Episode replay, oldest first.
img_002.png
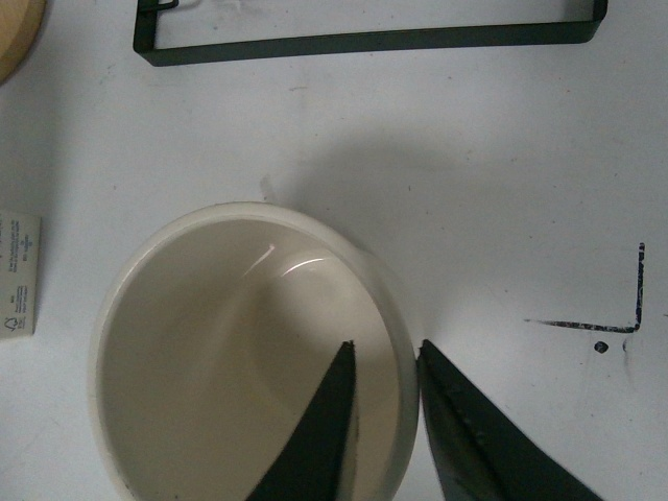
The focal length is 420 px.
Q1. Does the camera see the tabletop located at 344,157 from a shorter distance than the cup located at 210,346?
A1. No

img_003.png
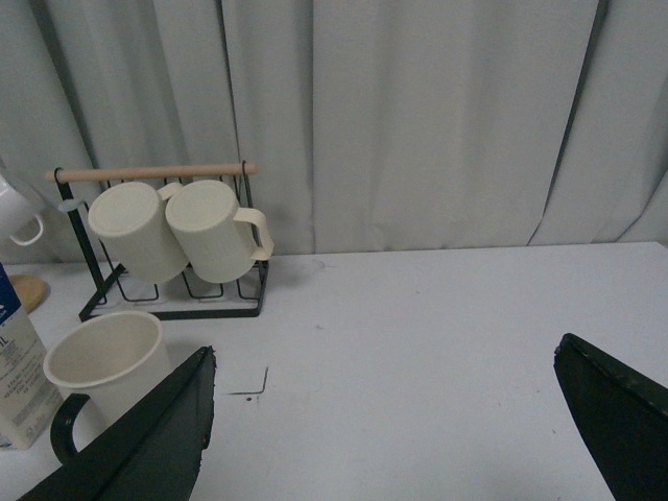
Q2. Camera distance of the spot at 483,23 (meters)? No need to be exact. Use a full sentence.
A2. The spot at 483,23 has a depth from the camera of 0.46 meters.

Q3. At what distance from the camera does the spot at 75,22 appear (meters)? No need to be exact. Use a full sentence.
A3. The photo places the spot at 75,22 at a depth of 0.46 meters.

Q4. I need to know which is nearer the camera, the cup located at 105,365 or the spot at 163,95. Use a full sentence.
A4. In the depth comparison of the cup located at 105,365 and the spot at 163,95, the closer one is the cup located at 105,365.

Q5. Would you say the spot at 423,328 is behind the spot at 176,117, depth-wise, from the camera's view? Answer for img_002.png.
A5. No

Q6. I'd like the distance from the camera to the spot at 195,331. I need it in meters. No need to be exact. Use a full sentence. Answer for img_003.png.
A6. The spot at 195,331 appears at a camera distance of 0.51 meters.

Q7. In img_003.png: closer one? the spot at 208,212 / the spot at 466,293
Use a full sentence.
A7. Between the spot at 208,212 and the spot at 466,293, the lens is nearest to the spot at 208,212.

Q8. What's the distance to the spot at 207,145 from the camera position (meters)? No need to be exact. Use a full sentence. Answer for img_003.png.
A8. Looking through the camera, the spot at 207,145 is about 0.53 meters away.

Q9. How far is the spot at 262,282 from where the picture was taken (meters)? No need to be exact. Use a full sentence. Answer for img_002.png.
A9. Looking through the camera, the spot at 262,282 is about 0.17 meters away.

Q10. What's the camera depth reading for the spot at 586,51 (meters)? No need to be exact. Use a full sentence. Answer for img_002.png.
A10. The camera is separated from the spot at 586,51 by 0.18 meters.

